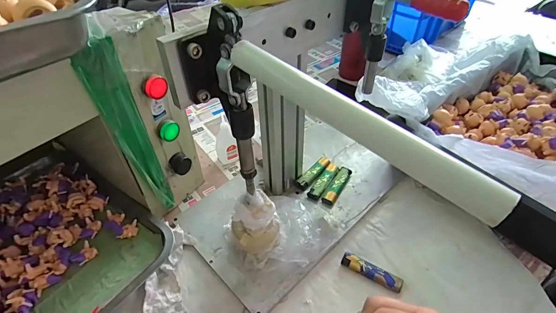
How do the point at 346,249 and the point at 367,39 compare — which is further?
the point at 346,249

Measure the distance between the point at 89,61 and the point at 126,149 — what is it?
4.34 inches

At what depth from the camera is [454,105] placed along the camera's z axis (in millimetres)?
596

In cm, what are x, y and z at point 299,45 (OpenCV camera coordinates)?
(2.5, -12.7, 35.4)

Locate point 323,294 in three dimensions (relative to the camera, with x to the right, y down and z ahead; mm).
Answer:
(59, 179, 402)

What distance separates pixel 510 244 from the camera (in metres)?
0.441

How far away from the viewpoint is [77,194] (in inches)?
18.65

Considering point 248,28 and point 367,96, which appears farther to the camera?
point 367,96

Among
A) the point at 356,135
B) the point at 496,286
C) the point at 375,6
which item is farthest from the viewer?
the point at 496,286

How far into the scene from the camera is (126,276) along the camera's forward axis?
40.5 centimetres

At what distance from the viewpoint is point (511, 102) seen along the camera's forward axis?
23.63 inches

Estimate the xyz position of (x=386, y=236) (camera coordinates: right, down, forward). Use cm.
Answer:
(15.9, 11.8, 45.8)

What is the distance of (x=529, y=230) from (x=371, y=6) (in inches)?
13.82

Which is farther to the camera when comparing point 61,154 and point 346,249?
point 61,154

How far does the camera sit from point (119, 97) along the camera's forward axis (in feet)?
1.131

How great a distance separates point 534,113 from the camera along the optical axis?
550mm

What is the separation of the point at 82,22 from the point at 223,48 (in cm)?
12.9

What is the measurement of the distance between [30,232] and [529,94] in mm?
897

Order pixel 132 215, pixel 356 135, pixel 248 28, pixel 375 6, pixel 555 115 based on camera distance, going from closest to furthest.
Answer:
pixel 356 135, pixel 248 28, pixel 375 6, pixel 132 215, pixel 555 115

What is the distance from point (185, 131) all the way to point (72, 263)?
0.753 ft

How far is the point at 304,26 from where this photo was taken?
0.335m

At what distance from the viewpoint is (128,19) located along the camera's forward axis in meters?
0.341

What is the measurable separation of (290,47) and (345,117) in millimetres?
174
